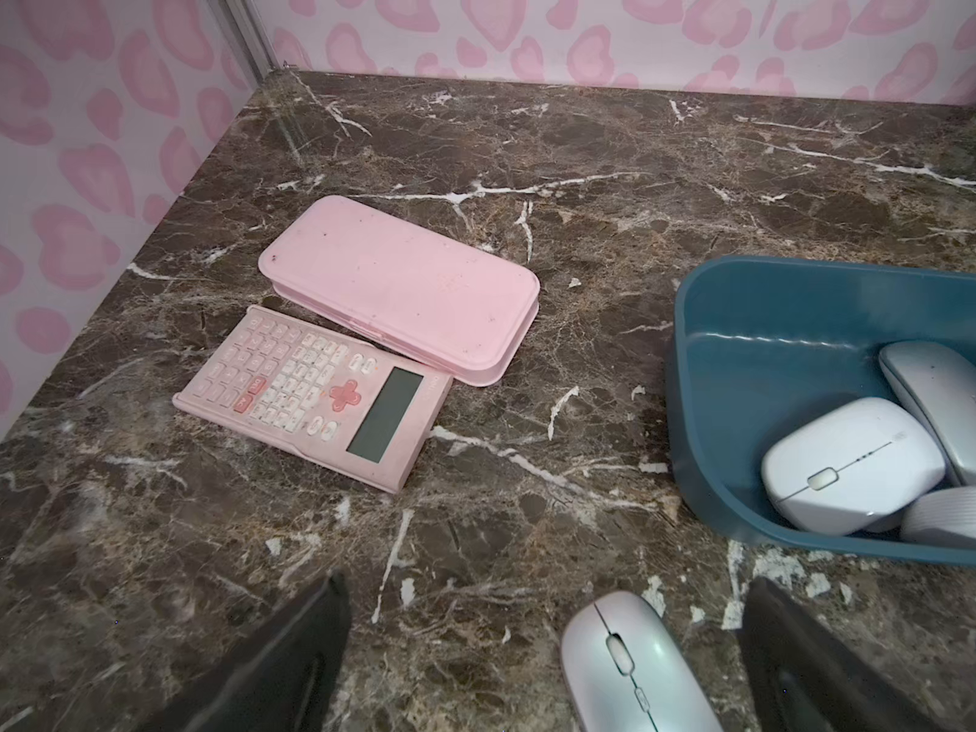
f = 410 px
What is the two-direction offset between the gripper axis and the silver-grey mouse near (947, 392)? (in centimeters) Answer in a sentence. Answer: It's 26.0 centimeters right and 4.5 centimeters down in the gripper's frame.
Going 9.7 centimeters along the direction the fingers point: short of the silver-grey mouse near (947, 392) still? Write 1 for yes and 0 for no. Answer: 1
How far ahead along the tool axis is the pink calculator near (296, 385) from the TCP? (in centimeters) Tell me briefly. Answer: 17.0 centimeters.
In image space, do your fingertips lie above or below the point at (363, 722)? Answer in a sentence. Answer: The fingertips appear above the point at (363, 722) in the frame.
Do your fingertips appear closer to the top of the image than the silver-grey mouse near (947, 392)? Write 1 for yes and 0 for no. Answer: 0.
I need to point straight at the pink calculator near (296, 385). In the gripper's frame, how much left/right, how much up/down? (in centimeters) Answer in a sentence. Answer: It's 15.9 centimeters left and 4.3 centimeters down in the gripper's frame.
